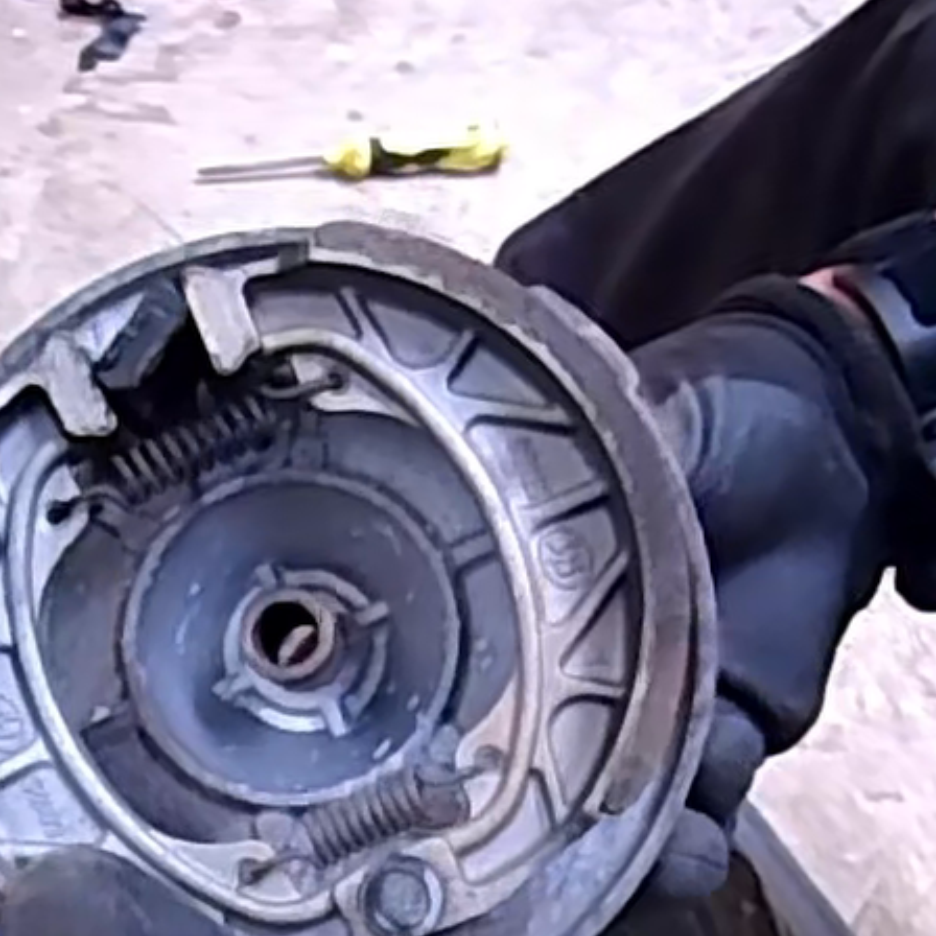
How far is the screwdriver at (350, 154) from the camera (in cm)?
96.0
